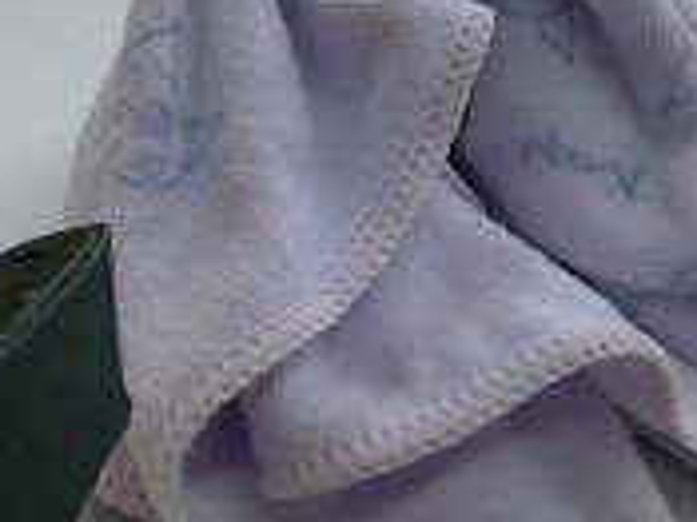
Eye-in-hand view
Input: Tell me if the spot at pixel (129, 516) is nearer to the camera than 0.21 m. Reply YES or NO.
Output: YES.
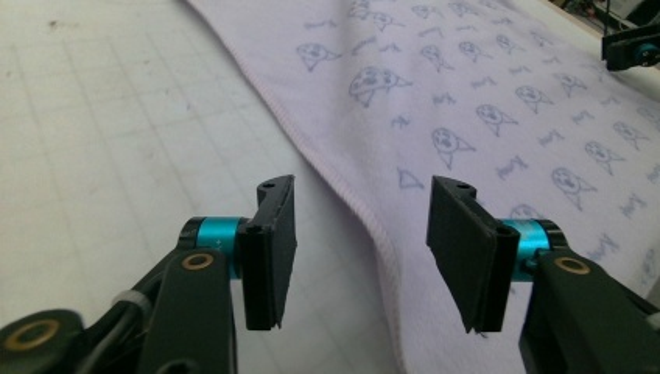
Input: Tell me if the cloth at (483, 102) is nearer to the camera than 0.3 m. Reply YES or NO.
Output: YES.
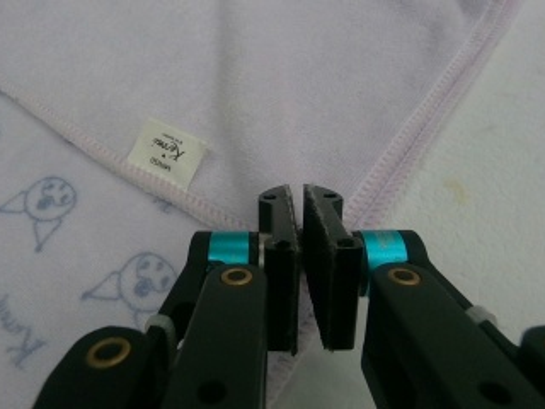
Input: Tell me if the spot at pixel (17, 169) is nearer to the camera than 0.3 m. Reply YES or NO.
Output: YES.
